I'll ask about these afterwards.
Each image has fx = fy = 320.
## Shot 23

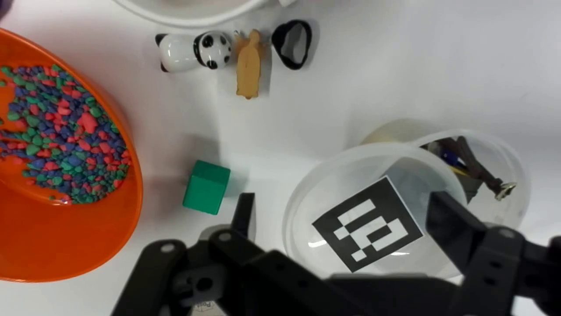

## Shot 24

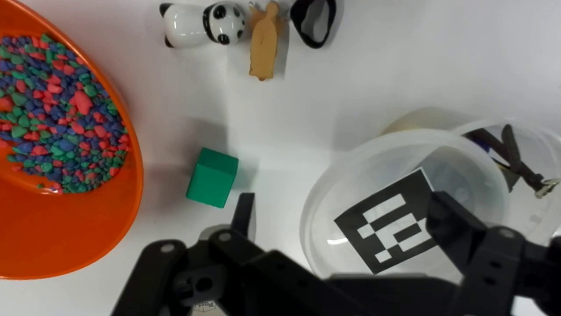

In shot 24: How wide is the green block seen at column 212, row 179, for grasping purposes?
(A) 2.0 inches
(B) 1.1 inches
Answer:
(B)
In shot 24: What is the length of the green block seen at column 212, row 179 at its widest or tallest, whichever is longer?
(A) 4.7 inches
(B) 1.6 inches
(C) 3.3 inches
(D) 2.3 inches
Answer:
(B)
